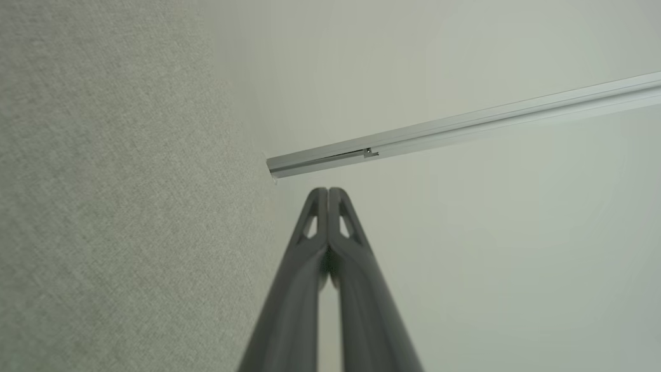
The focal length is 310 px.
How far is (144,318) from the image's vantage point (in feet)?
0.587

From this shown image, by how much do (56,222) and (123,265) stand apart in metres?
0.041

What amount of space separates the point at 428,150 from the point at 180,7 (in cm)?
57.1

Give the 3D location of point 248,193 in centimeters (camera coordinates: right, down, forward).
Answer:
(-8.6, 0.8, 33.1)

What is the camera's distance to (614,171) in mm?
696

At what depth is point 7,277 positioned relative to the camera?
0.405 feet

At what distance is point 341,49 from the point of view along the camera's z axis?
62.5cm

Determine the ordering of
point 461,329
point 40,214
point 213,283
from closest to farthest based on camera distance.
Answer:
point 40,214, point 213,283, point 461,329

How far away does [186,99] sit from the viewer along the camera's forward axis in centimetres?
26.6

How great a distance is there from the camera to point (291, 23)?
615mm

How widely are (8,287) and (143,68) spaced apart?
6.37 inches

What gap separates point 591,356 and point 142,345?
1.269 m

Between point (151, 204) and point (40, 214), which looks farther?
point (151, 204)

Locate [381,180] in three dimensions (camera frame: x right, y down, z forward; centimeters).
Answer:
(12.4, -1.3, 76.0)

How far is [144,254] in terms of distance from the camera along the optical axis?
0.188 metres

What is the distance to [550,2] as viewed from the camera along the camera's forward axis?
551 mm

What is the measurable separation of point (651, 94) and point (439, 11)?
0.480 metres

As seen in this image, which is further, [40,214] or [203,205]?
[203,205]

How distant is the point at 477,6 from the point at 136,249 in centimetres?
66.4

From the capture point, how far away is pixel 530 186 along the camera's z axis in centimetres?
73.3

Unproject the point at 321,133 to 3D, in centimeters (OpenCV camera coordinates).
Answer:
(-2.0, -11.9, 70.9)

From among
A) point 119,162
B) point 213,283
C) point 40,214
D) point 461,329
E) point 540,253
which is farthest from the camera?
point 461,329

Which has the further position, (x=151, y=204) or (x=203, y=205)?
(x=203, y=205)
